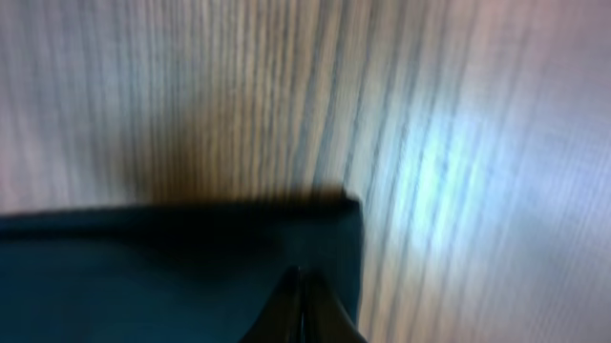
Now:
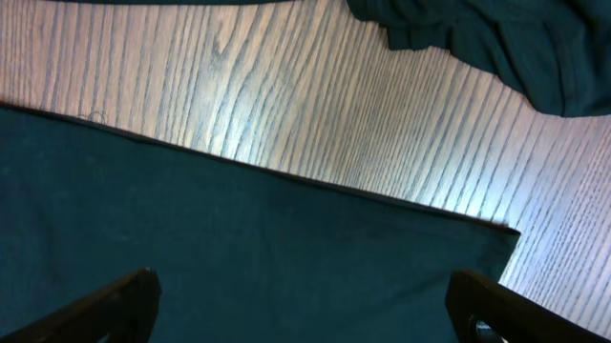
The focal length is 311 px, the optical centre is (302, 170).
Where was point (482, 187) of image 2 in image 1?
[441, 115]
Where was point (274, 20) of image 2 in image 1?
out of view
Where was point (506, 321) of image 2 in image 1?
on the gripper
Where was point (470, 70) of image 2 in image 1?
out of view
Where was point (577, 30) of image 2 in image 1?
out of view
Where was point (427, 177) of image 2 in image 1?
[329, 117]
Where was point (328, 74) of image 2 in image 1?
out of view
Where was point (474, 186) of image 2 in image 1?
[425, 116]
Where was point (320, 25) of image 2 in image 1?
out of view
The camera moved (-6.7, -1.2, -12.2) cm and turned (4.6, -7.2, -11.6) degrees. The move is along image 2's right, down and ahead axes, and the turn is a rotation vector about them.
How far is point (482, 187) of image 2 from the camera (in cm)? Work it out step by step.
Same point in image 1: (441, 115)
Lens distortion: small
With the camera's turn undone = (441, 115) rotated by (-4.6, 7.2, 11.6) degrees = (496, 172)
Disparity in y = 172 − 187 = -15 px
Pixels from centre = 172 − 170 = 2 px
Depth = (focal length × move down − pixels from centre × move ahead) ÷ disparity = (311 × (-1.2) − 2 × (-12.2)) ÷ (-15) = (-373.2 − (-24.4)) ÷ (-15) = -348.8 ÷ (-15) = 23.3 cm
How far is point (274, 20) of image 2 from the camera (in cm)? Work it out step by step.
Same point in image 1: out of view, so can't triangulate
Depth by eye ≈ 21.1 cm
